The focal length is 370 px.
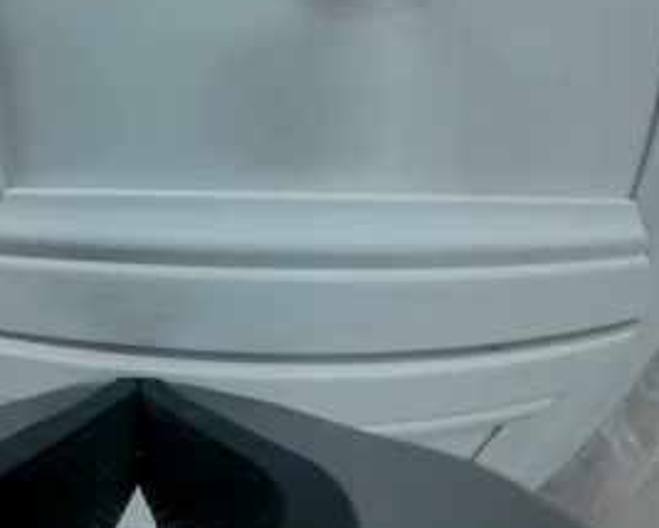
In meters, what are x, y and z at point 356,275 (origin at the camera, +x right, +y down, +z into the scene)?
(0.007, 0.003, 0.104)

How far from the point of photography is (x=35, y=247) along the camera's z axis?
0.077 meters

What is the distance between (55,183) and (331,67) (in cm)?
7.8

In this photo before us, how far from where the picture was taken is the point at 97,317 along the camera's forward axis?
9.1cm

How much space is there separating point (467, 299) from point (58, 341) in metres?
0.125

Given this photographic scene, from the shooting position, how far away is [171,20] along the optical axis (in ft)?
0.219

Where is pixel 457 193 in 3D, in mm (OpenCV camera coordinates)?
(38, -19, 115)

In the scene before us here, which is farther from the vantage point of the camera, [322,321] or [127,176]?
[322,321]

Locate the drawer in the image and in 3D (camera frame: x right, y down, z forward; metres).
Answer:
[304, 70], at (-0.003, -0.044, 0.082)

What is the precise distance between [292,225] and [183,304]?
36mm

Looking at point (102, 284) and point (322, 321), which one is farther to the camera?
point (322, 321)

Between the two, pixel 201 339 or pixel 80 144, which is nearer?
pixel 80 144

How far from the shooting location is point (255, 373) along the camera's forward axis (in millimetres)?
114

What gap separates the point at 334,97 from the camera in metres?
0.088

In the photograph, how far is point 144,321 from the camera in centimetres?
9.6

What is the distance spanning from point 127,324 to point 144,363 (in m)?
0.016

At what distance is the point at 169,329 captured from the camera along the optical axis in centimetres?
9.9

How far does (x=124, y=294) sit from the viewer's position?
8.9cm
